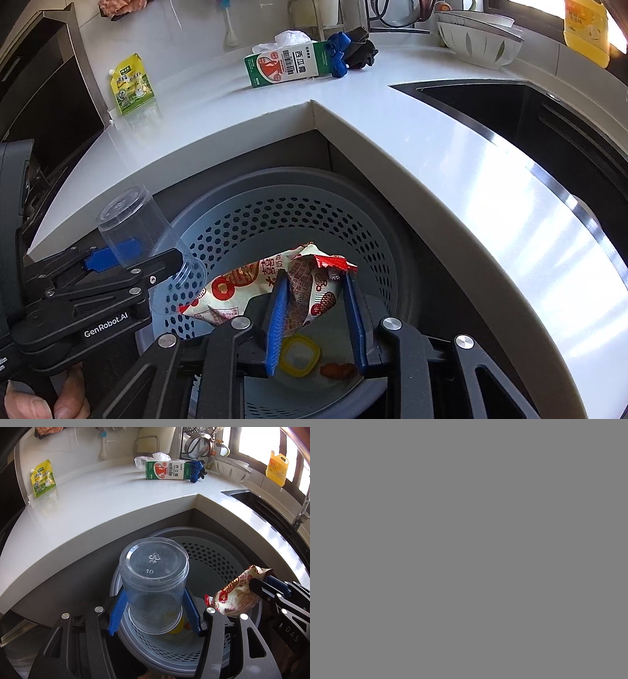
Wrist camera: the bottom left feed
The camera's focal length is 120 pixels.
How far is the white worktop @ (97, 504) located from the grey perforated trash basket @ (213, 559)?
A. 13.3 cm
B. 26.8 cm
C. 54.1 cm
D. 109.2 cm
B

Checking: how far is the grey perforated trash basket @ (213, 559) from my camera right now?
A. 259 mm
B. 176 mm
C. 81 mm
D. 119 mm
A

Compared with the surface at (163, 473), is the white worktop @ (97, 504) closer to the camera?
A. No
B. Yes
B

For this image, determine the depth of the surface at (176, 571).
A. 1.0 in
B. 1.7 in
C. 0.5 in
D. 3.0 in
D

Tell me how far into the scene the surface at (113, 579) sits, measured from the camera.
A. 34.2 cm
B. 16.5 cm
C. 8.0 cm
B

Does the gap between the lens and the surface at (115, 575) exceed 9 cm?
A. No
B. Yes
B

